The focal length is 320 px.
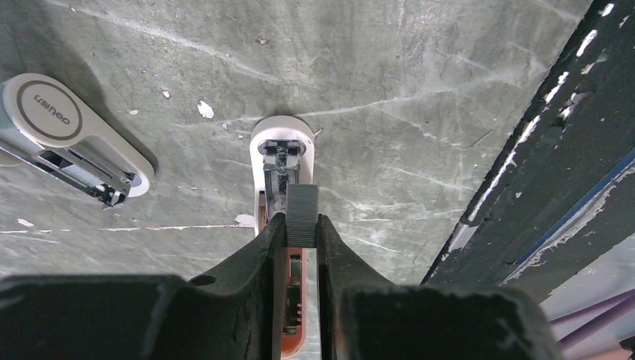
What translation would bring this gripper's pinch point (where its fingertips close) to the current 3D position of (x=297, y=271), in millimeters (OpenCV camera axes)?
(-3, 24, 2)

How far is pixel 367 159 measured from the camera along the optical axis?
15.5 centimetres

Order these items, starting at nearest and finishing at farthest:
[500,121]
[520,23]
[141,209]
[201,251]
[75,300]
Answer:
[75,300] → [520,23] → [500,121] → [141,209] → [201,251]

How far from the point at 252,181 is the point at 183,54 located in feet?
0.228

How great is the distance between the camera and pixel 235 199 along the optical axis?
174 mm

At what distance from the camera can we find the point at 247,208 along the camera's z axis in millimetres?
180

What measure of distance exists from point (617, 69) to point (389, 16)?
0.093m

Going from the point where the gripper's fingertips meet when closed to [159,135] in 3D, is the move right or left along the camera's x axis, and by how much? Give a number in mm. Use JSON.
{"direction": "left", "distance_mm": 61}

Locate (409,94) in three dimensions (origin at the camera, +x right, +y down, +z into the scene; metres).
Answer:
(0.037, -0.035, 0.128)

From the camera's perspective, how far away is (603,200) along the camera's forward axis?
0.588 ft

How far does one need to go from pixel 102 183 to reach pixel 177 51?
0.220 ft

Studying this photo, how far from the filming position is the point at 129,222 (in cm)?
18.6

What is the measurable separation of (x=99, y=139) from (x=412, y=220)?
0.166 m

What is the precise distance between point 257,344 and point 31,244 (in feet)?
0.704

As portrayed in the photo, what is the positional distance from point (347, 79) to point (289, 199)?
0.051 meters

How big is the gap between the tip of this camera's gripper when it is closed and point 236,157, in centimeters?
4.3

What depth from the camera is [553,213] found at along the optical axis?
19.6 centimetres

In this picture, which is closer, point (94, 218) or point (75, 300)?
point (75, 300)

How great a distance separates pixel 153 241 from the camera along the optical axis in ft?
0.668

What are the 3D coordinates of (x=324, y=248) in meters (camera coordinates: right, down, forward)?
(0.002, 0.020, 0.100)

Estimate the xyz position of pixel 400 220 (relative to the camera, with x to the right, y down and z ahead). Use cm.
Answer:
(5.1, 2.3, 19.7)

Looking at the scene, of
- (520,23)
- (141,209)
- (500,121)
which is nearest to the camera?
(520,23)

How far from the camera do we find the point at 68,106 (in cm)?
11.6

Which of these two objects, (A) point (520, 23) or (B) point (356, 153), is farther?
(B) point (356, 153)

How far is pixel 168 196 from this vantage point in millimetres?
170

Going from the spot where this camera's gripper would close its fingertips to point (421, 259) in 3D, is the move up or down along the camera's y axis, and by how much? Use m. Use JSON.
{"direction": "down", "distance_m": 0.040}
